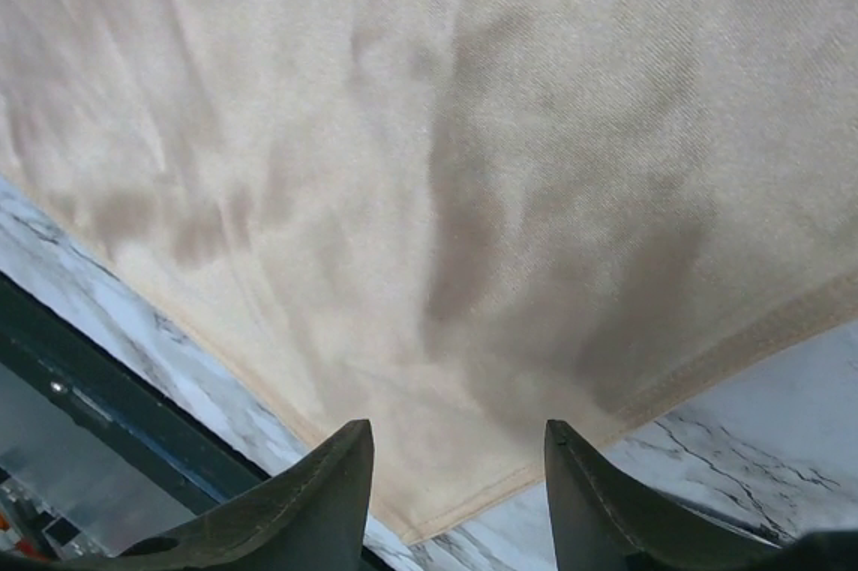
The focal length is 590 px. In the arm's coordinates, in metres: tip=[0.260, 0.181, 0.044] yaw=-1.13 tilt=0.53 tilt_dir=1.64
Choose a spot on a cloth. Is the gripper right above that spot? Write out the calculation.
Cloth: at (458, 219)
Going straight down, the gripper lands at: (512, 363)
Offset right in the image: about -0.016 m
Offset up in the image: about 0.042 m
Image right, in the arm's axes = (cos(yaw), sin(yaw)) = (cos(-1.13), sin(-1.13)) = (0.427, -0.904)
Image up, in the arm's axes = (-sin(yaw), cos(yaw)) = (0.904, 0.427)
Move = offset right * image right + offset up * image up = -0.016 * (0.427, -0.904) + 0.042 * (0.904, 0.427) = (0.031, 0.032) m
New position = tip + move = (0.260, 0.181) + (0.031, 0.032) = (0.291, 0.213) m
Distance to move = sqrt(0.031^2 + 0.032^2) = 0.045 m
Lined up (within 0.02 m)? 0.045 >= 0.02, so no
